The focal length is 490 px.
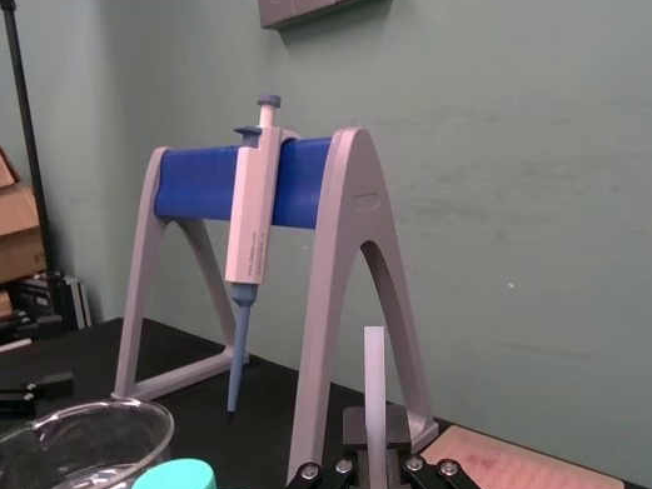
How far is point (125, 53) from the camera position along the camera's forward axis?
1.235m

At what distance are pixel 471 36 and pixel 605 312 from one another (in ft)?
1.314

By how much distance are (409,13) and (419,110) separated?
14.0cm

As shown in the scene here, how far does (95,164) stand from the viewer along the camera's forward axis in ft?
4.780

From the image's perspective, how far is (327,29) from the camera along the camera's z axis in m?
0.810

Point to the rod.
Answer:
(374, 405)

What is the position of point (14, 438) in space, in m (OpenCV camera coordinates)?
(-0.168, 0.105, 0.271)

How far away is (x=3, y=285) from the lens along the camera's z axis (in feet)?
5.459

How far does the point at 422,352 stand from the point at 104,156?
108.1 centimetres

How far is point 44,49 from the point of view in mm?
1541

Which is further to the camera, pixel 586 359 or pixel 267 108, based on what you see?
pixel 586 359

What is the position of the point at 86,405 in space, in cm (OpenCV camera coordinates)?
(-14.0, 9.5, 29.4)

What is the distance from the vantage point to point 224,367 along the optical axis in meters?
0.611

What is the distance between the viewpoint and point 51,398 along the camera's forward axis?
366mm

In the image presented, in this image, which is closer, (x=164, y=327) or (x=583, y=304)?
(x=583, y=304)

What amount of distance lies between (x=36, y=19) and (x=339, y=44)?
1226 mm

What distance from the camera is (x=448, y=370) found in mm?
775

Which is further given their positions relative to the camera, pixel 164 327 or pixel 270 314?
pixel 270 314
